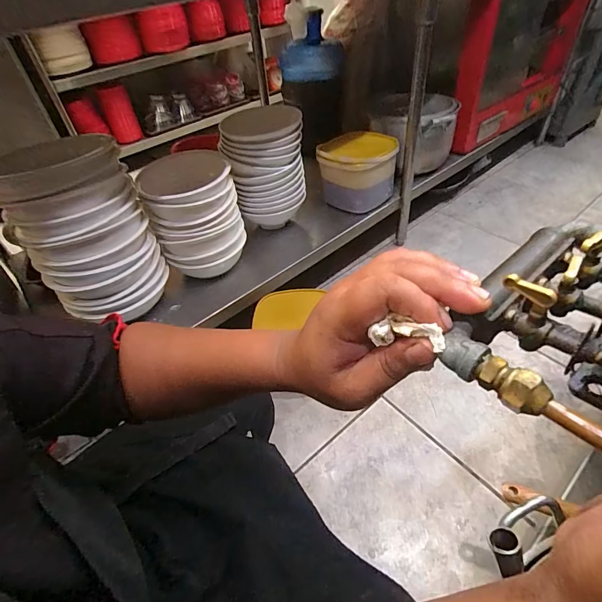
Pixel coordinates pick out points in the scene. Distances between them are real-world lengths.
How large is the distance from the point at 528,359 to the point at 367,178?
2.266ft

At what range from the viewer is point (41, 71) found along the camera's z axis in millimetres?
1572

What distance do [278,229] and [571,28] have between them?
137.5 centimetres

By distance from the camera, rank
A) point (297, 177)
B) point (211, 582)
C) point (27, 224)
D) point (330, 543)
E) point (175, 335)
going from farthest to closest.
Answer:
point (297, 177) → point (27, 224) → point (330, 543) → point (211, 582) → point (175, 335)

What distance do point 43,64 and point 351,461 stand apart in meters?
1.990

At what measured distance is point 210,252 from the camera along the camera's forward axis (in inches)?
36.00

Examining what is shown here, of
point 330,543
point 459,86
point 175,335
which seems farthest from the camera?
point 459,86

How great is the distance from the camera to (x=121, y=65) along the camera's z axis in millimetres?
1723

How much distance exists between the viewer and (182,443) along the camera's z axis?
52.9 centimetres

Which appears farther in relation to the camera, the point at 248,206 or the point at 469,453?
the point at 248,206

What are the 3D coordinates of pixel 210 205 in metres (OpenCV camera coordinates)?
(-0.215, -0.226, 0.861)

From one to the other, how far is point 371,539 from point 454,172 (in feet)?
4.128

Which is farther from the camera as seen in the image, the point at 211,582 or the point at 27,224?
the point at 27,224

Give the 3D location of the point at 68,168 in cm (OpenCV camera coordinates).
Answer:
(-40.7, -23.2, 63.6)

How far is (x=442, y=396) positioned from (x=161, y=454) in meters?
0.684

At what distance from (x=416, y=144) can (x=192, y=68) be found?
58.11 inches

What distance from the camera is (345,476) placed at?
0.800m

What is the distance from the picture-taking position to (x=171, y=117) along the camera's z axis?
2.068 metres

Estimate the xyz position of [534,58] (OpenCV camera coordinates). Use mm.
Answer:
(952, -991, 1486)

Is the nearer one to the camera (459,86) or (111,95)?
(459,86)

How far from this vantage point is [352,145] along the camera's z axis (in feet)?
3.822

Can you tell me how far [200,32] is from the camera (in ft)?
6.080

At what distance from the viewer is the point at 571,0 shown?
52.25 inches
